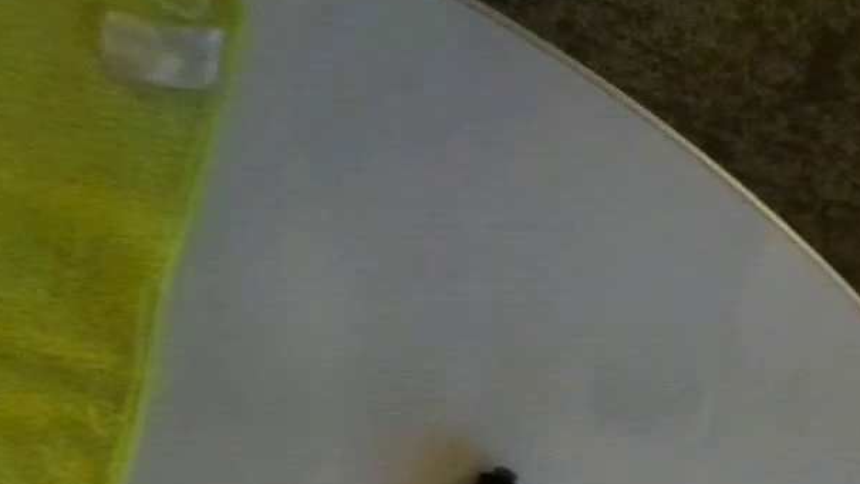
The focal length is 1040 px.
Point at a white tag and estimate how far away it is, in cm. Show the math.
Pixel: (159, 54)
Endpoints: (101, 42), (218, 62)
Size in pixels = √((218 - 101)² + (62 - 42)²) = 119 px
Physical size ≈ 3.8 cm
Distance = focal length · physical size / size in pixels = 1040 · 3.8 / 119 = 33.2 cm
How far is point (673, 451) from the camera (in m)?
0.39
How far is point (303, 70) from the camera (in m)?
0.34
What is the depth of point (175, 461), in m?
0.39
